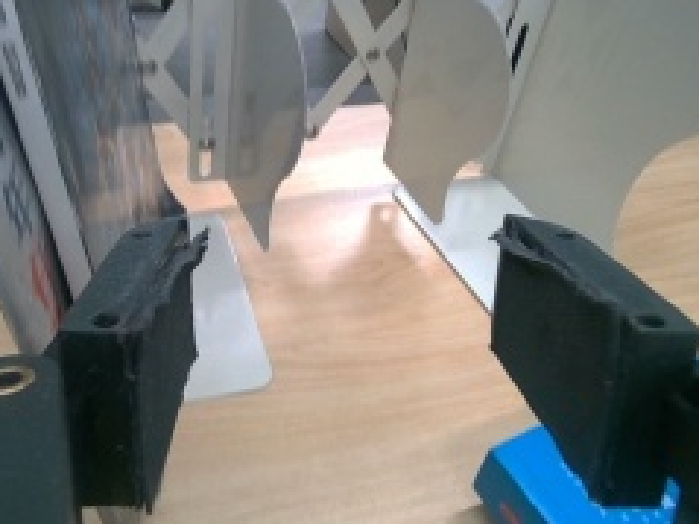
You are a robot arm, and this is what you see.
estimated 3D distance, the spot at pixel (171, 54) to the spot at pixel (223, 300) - 0.135 m
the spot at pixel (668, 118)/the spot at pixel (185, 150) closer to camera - The spot at pixel (668, 118)
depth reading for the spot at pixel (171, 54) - 0.327 m
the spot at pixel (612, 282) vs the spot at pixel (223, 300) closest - The spot at pixel (612, 282)
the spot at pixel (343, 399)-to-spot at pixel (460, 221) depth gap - 0.121 m
